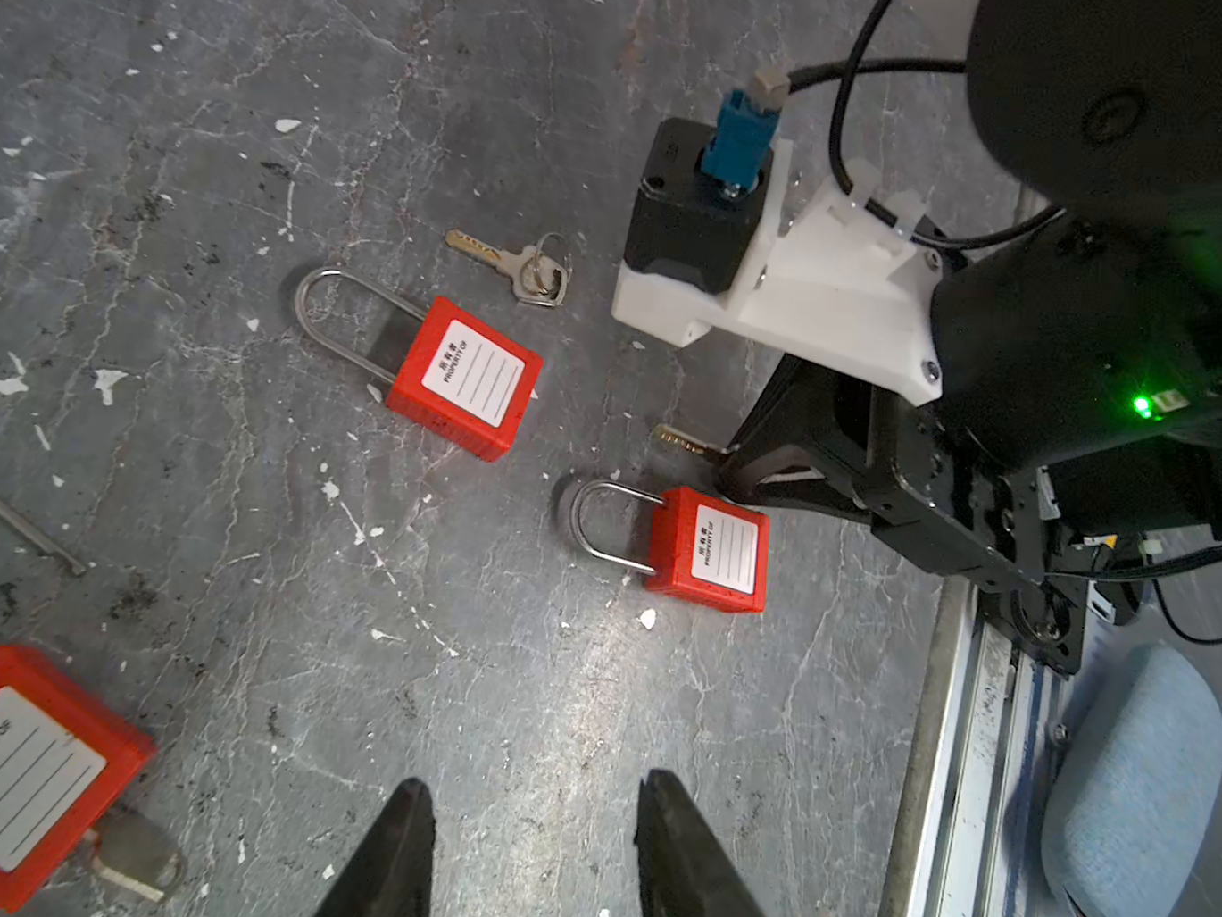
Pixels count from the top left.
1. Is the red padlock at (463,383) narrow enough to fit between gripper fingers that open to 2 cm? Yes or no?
no
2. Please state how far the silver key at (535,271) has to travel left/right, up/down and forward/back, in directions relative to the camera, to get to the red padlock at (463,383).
2 cm to the left, 5 cm down, 4 cm back
